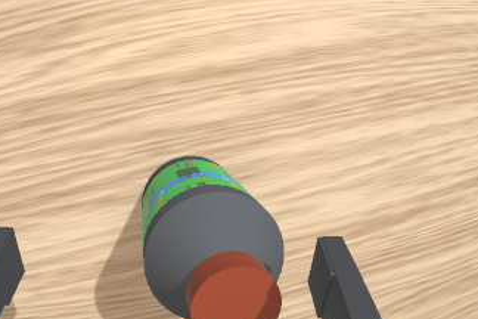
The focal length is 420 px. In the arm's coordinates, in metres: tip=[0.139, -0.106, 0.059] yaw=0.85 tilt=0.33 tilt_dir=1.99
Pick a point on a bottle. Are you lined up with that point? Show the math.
Bottle: pixel (211, 251)
Where the gripper would land: (150, 172)
Gap right in the image ~ 0.018 m
Gap up in the image ~ -0.005 m
Image right, in the arm's axes = (cos(yaw), sin(yaw)) = (cos(0.85), sin(0.85)) = (0.660, 0.751)
Image up, in the arm's axes = (-sin(yaw), cos(yaw)) = (-0.751, 0.660)
Move = gap right * image right + gap up * image up = 0.018 * (0.660, 0.751) + (-0.005) * (-0.751, 0.660) = (0.016, 0.010) m
New position = tip + move = (0.139, -0.106) + (0.016, 0.010) = (0.155, -0.096) m
Length of the move = sqrt(0.016**2 + 0.010**2) = 0.019 m
Lined up (within 0.02 m)? 0.019 < 0.02, so yes
